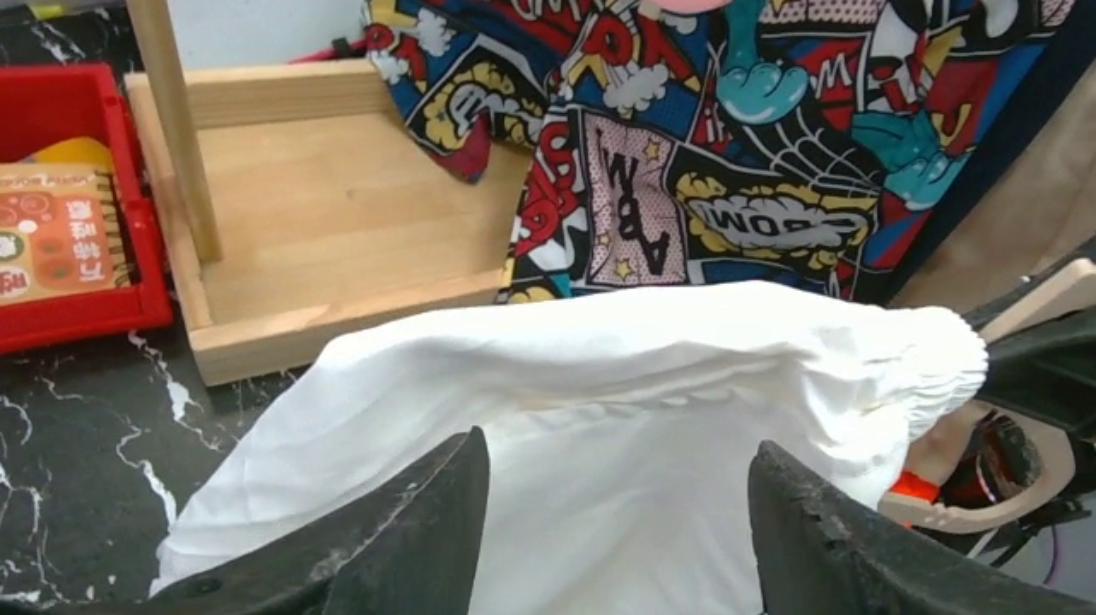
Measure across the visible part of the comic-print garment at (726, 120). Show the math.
True size: about 48.6 cm
Edge pixels: (407, 120), (1043, 120)
Apparent size = 1043 - 407 = 636 px
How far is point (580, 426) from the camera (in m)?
0.211
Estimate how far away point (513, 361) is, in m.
0.187
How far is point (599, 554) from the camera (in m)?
0.262
